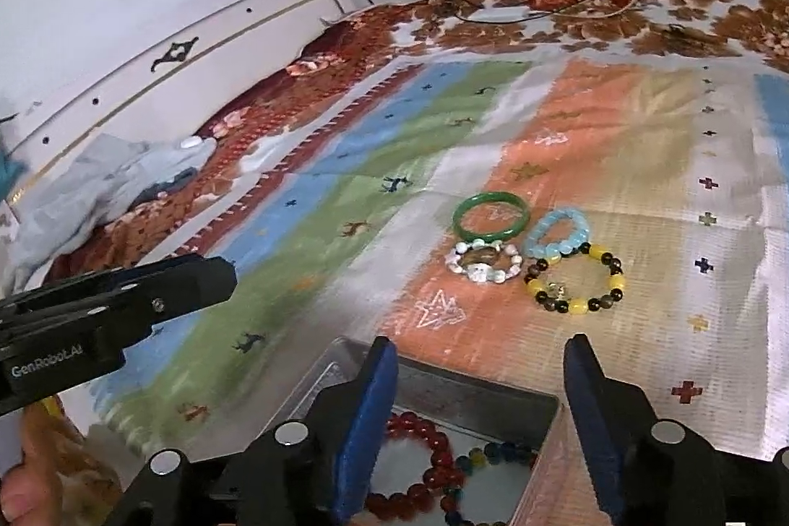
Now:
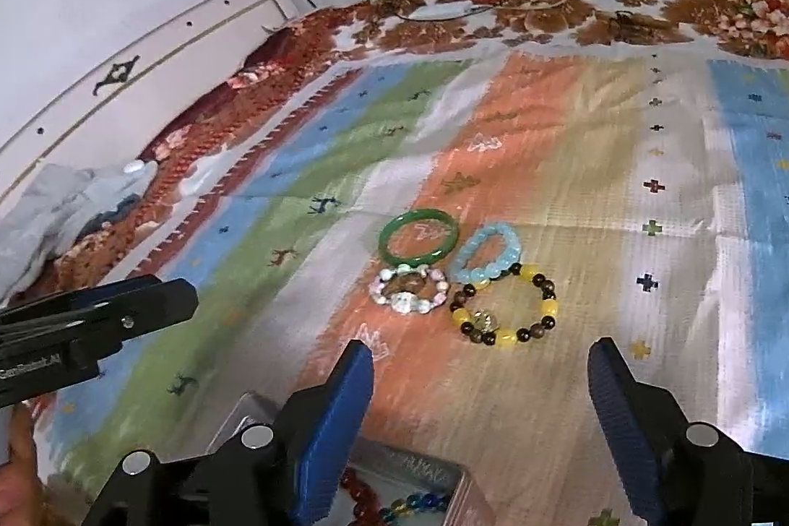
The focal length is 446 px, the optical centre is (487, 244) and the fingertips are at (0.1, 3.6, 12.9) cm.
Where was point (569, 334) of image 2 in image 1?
[635, 306]
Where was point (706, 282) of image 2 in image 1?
[756, 269]
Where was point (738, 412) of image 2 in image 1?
[785, 380]
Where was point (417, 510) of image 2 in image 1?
[493, 459]
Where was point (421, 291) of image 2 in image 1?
[496, 263]
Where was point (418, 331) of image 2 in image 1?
[494, 298]
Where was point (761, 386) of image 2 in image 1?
out of view
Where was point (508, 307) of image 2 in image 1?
[578, 280]
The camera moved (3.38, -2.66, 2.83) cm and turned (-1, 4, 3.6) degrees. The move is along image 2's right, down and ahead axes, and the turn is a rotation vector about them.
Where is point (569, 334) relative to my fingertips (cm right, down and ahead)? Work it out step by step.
Same point in image 1: (635, 306)
Lens distortion: small
With the camera's turn undone = (635, 306) rotated by (1, -4, -3.6) degrees = (604, 289)
Disparity in y = 289 - 334 = -45 px
Pixels from centre = 289 - 244 = 45 px
Depth = (focal length * move down - pixels from centre * move ahead) / disparity = (446 * (-2.66) - 45 * 2.83) / (-45) = (-1186.36 - 127.35) / (-45) = -1313.71 / (-45) = 29.2 cm
Right of the camera: about 5.5 cm
Down from the camera: about 6.1 cm
Offset = (right, down, depth) - fingertips = (5.5, 6.1, 29.2) - (0.1, 3.6, 12.9) = (5.4, 2.5, 16.3) cm
Between the fingers? no
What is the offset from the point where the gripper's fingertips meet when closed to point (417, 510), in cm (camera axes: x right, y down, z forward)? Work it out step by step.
Same point in image 1: (493, 459)
Lens distortion: too large to triangulate
Estimated depth: about 21.4 cm
Right of the camera: about -3.9 cm
Down from the camera: about 14.9 cm
Offset = (right, down, depth) - fingertips = (-3.9, 14.9, 21.4) - (0.1, 3.6, 12.9) = (-4.0, 11.3, 8.5) cm
Between the fingers? no
